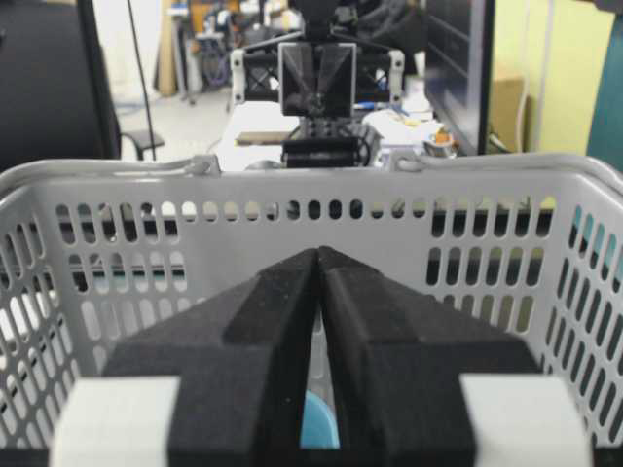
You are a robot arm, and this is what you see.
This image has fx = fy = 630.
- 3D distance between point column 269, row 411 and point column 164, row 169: 0.36 m
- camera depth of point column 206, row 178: 0.42 m
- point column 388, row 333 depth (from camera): 0.09 m
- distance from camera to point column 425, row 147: 1.10 m
